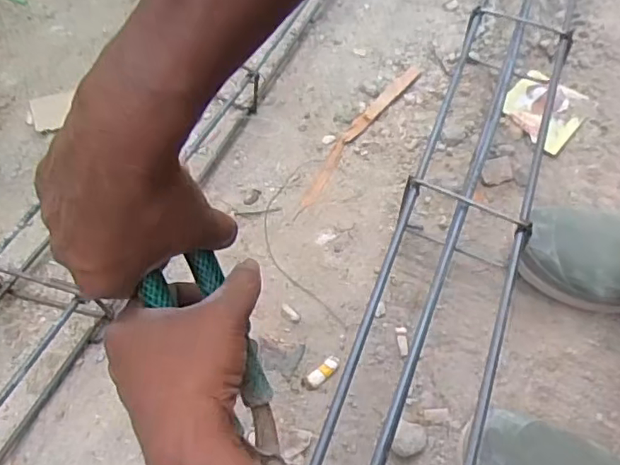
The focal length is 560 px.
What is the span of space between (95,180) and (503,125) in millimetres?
531

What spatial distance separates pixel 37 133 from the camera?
0.63 meters

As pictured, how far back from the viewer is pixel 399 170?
635mm

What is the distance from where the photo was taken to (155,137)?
0.25 meters

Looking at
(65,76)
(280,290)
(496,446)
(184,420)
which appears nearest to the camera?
(184,420)

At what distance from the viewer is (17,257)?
1.783 ft

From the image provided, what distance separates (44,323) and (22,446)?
0.11m

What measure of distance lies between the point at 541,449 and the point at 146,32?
1.276 ft

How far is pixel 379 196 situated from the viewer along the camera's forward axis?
2.004ft

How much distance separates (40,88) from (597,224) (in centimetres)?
63.1

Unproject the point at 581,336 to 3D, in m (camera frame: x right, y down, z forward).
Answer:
(0.254, 0.097, 0.520)

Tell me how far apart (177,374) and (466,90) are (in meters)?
0.56

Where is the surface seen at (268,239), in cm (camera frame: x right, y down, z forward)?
(-4.4, 0.8, 58.1)

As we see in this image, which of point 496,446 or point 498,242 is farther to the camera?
point 498,242

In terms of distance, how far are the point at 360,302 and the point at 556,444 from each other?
20.5cm

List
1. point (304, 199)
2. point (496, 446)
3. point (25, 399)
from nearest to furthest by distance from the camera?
point (496, 446)
point (25, 399)
point (304, 199)

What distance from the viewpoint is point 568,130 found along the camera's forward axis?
665mm

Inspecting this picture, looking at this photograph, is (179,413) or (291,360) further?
(291,360)

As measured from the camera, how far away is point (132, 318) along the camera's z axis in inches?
12.47

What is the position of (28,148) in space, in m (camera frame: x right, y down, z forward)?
(-0.314, -0.094, 0.619)

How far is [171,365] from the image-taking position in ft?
0.95

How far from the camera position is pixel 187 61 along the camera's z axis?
0.784 feet

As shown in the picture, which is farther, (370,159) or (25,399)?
(370,159)
